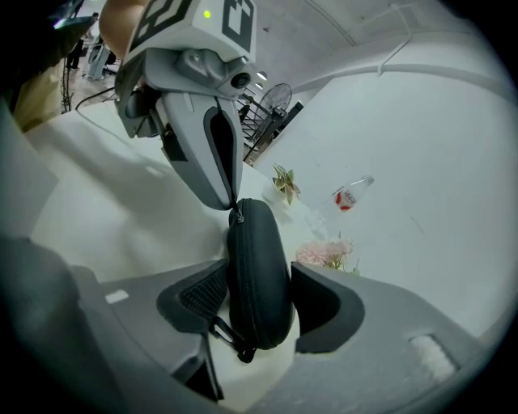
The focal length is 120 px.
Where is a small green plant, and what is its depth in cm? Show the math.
Position in the image: (285, 184)
Endpoints: (277, 164), (293, 197)
Apparent span = sqrt((293 - 277)**2 + (197 - 164)**2) = 37 px
Physical span ~ 8.3 cm
Distance = focal length * physical span / apparent span = 120 * 8.3 / 37 = 26.9 cm
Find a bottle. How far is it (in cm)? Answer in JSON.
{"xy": [344, 199], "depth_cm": 27.9}
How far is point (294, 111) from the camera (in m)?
3.182
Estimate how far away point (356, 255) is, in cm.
37.9
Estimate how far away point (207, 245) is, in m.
0.131
